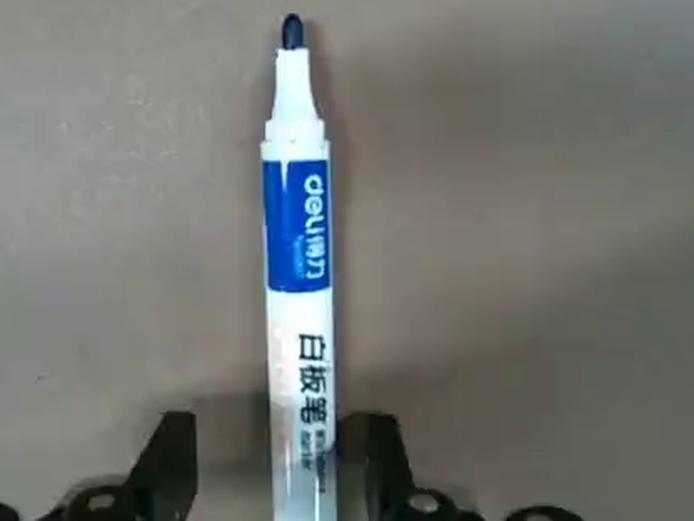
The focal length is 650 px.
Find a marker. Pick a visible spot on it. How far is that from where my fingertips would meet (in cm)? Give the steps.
Where the fingertips would meet: at (282, 446), depth ≈ 15.6 cm
Marker: at (297, 186), depth ≈ 13.0 cm
Forward = object depth − fingertip depth = 13.0 − 15.6 = -2.6 cm
Right of the fingertips ≈ 0.5 cm
Down from the fingertips ≈ -6.1 cm
Distance = √(forward² + right² + down²) = √((-2.6)² + 0.5² + (-6.1)²) = 6.6 cm
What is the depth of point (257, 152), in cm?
14.6
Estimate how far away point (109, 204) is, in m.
0.15
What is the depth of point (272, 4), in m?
0.14
